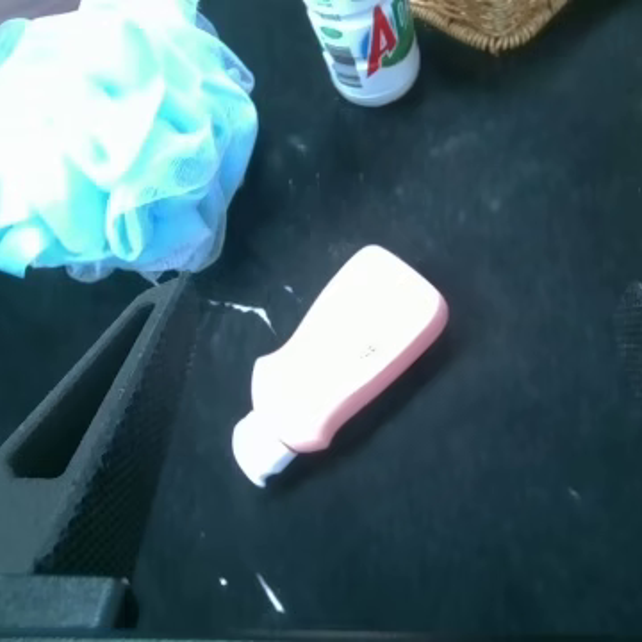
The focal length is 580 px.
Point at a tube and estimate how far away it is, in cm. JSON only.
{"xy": [350, 357], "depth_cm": 25.4}
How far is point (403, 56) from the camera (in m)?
0.30
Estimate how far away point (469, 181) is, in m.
0.30
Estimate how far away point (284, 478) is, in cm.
27.0
